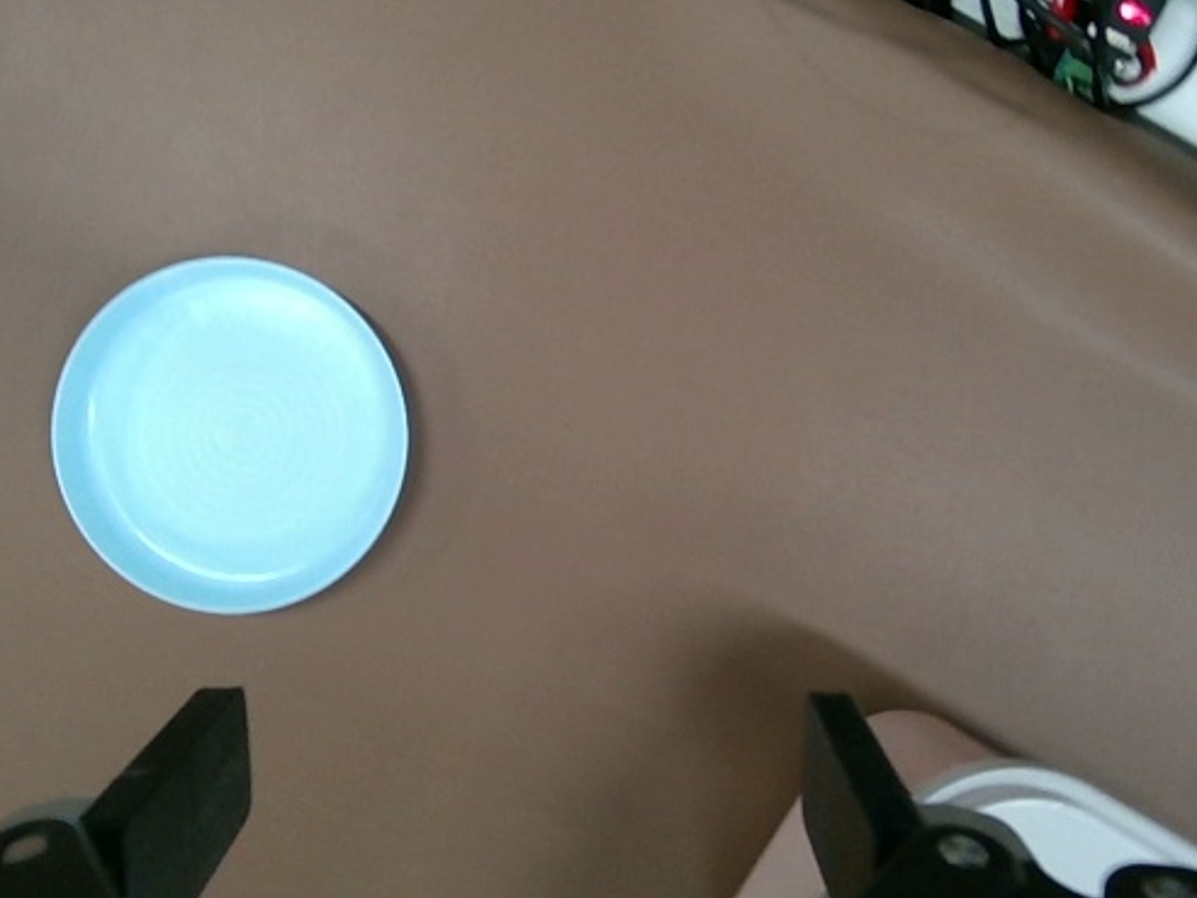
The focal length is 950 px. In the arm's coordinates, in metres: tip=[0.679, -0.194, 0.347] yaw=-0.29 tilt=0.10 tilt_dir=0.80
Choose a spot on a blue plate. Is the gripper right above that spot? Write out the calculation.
Blue plate: at (227, 412)
Where the gripper would land: (538, 502)
Error right in the image ≈ -0.164 m
Error up in the image ≈ 0.053 m
Image right, in the arm's axes = (cos(yaw), sin(yaw)) = (cos(-0.29), sin(-0.29)) = (0.958, -0.286)
Image up, in the arm's axes = (-sin(yaw), cos(yaw)) = (0.286, 0.958)
Move = error right × image right + error up × image up = -0.164 × (0.958, -0.286) + 0.053 × (0.286, 0.958) = (-0.142, 0.098) m
New position = tip + move = (0.679, -0.194) + (-0.142, 0.098) = (0.537, -0.096) m
Distance to move = √((-0.142)² + 0.098²) = 0.173 m
Lined up (within 0.02 m)? 0.173 ≥ 0.02, so no
